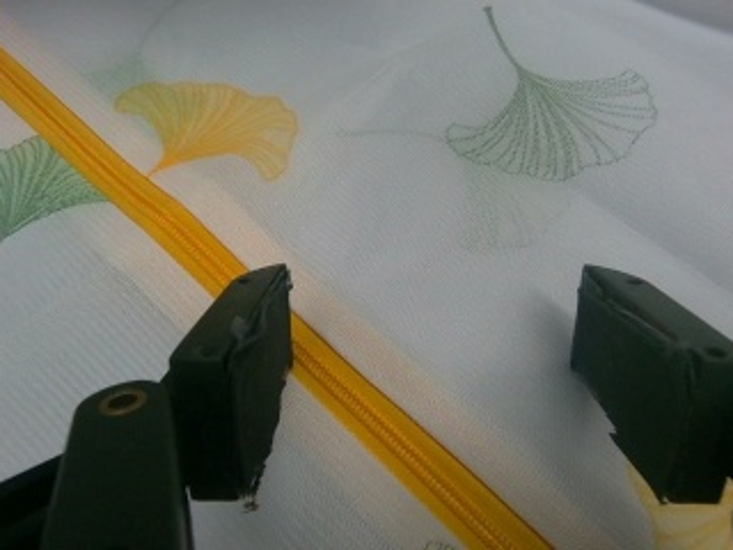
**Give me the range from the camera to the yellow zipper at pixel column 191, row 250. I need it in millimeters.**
~129 millimeters

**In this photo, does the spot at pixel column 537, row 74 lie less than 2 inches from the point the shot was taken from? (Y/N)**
N

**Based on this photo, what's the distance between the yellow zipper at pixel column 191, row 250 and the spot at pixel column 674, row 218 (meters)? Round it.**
~0.13 meters

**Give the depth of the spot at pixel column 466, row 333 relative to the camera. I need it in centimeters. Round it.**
~12 centimeters

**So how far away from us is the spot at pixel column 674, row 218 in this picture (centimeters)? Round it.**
~13 centimeters

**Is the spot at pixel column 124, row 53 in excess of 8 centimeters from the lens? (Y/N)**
Y

